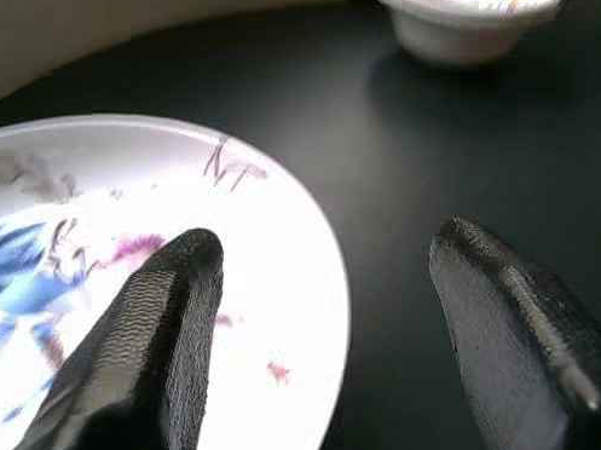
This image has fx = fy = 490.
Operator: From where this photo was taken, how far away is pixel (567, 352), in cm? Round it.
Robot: 6 centimetres.
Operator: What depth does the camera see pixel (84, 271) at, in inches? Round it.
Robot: 8 inches.
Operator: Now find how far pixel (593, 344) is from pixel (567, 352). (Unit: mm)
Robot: 4 millimetres.
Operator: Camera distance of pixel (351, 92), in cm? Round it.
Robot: 35 centimetres.
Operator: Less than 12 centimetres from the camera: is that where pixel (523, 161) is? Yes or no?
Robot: No.
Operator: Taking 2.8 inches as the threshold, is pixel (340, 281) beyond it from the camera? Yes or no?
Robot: Yes.
